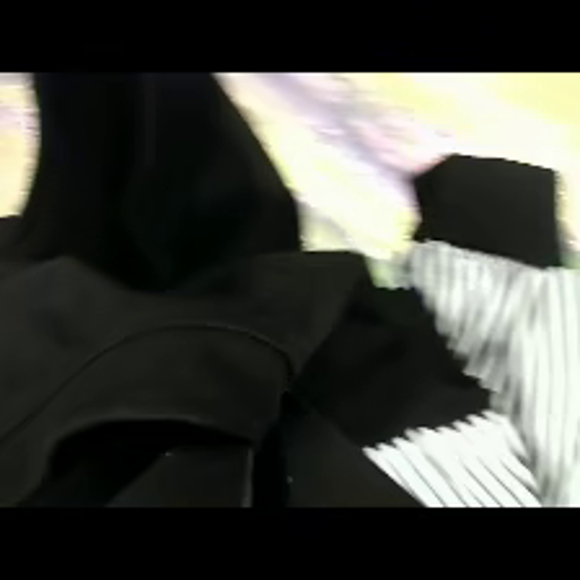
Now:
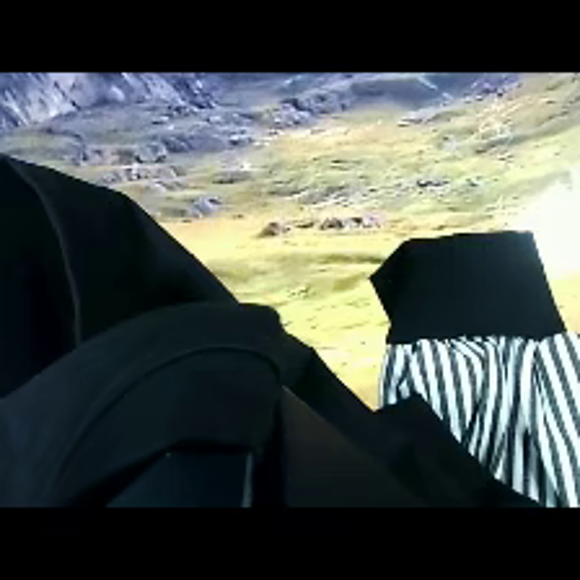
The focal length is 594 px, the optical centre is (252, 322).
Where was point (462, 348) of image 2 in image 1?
[474, 259]
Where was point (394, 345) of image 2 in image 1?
[415, 243]
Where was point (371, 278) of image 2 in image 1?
[414, 181]
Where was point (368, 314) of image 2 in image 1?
[401, 211]
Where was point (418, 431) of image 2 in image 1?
[410, 315]
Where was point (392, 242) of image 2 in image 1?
[441, 152]
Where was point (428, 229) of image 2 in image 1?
[478, 147]
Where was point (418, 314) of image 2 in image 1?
[444, 221]
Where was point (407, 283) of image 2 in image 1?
[443, 191]
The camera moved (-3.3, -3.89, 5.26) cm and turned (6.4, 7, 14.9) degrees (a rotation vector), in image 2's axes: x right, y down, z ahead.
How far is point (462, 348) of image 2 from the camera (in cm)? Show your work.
Match in image 1: (474, 259)
Lens distortion: small
Without the rotation = (474, 259) rotated by (-6.4, -7, -14.9) degrees = (380, 283)
Shift in x = 380 − 462 = -82 px
Pixels from centre = 380 − 252 = 128 px
Depth = (focal length × move right − pixels from centre × move ahead) ÷ shift = (594 × (-3.3) − 128 × 5.26) ÷ (-82) = (-1960.2 − 673.28) ÷ (-82) = -2633.48 ÷ (-82) = 32.1 cm
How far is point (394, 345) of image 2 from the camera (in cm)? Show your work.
Match in image 1: (415, 243)
Lens distortion: small
Without the rotation = (415, 243) rotated by (-6.4, -7, -14.9) degrees = (322, 282)
Shift in x = 322 − 394 = -72 px
Pixels from centre = 322 − 252 = 70 px
Depth = (focal length × move right − pixels from centre × move ahead) ÷ shift = (594 × (-3.3) − 70 × 5.26) ÷ (-72) = (-1960.2 − 368.2) ÷ (-72) = -2328.4 ÷ (-72) = 32.3 cm
